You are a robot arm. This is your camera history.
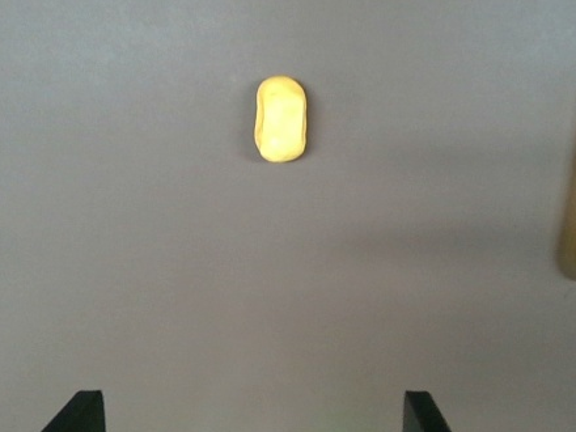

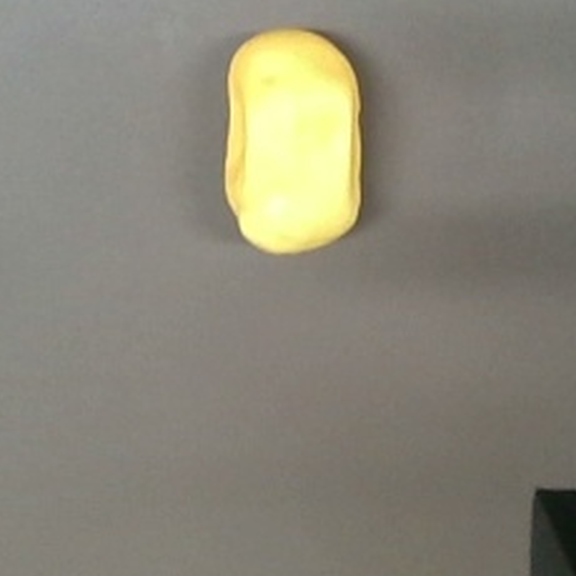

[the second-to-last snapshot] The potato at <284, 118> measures 5 cm across.
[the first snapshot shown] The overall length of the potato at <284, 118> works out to 9 cm.
